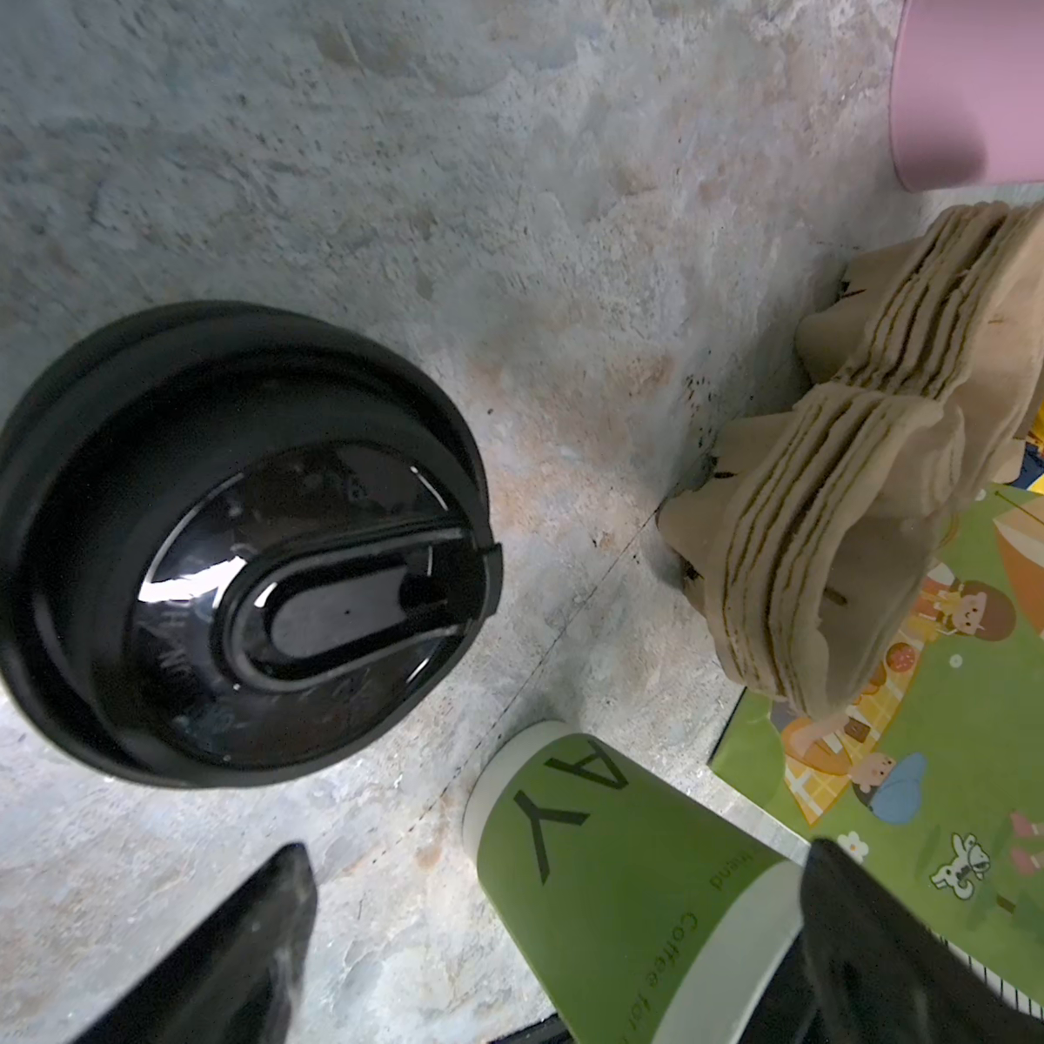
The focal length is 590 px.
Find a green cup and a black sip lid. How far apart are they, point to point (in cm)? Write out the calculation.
Green cup: at (645, 904), depth ≈ 16.3 cm
Black sip lid: at (244, 559), depth ≈ 9.2 cm
Offset in the image plane ≈ 11.8 cm
Depth offset = 16.3 - 9.2 = 7.1 cm
Distance = sqrt(offset in the image plane^2 + depth offset^2) = sqrt(11.8^2 + 7.1^2) = 13.8 cm
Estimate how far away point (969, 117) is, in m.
0.256
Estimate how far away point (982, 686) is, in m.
0.290
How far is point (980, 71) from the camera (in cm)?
24.5
